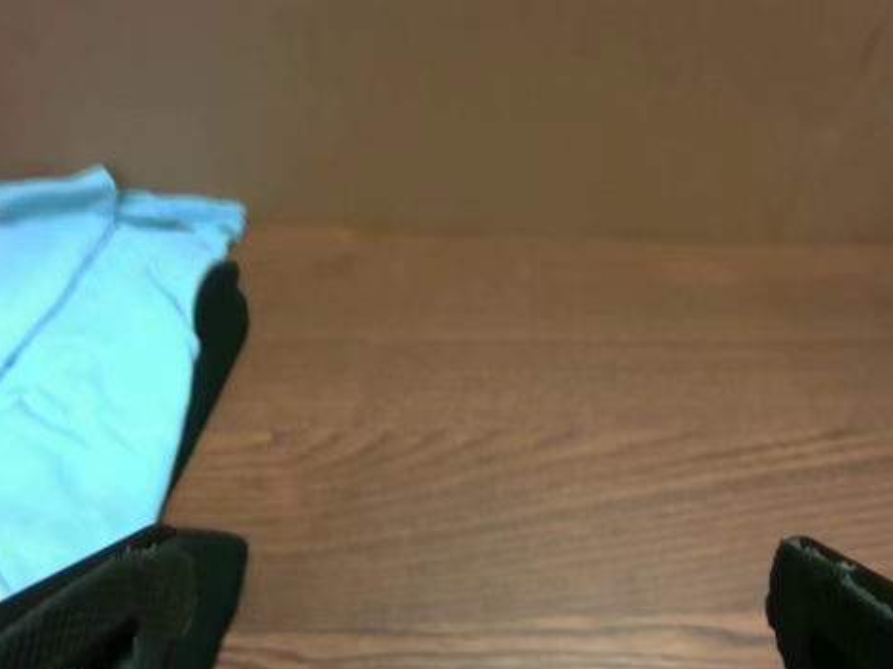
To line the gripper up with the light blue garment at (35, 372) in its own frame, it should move 10.8 in left and 4.3 in down.
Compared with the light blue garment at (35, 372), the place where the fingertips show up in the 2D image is lower.
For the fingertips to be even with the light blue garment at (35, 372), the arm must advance 10.1 in.
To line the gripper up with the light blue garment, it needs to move 10.8 in left.
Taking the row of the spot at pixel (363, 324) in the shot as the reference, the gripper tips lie below it.
